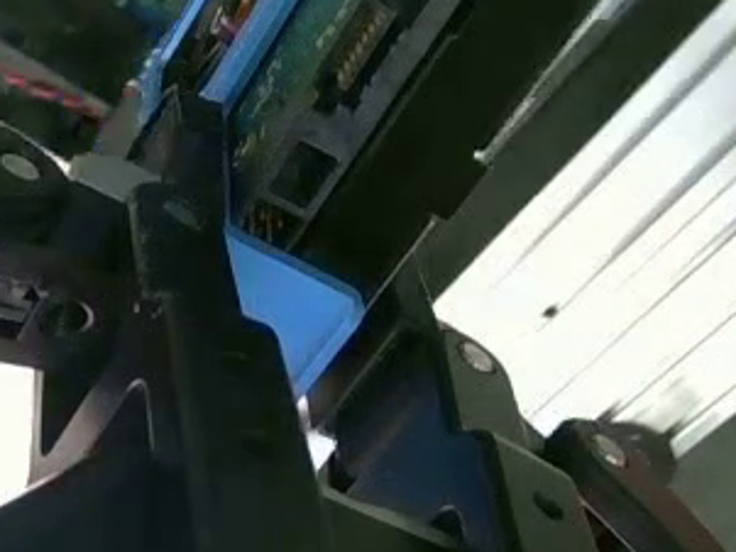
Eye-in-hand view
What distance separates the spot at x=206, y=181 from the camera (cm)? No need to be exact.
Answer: 13 cm
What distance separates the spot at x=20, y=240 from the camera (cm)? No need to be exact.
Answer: 11 cm
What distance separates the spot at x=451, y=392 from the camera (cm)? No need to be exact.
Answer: 12 cm
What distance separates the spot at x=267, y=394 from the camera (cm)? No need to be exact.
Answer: 9 cm
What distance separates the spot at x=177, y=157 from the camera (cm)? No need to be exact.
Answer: 13 cm
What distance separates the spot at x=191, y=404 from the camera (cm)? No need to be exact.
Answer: 8 cm
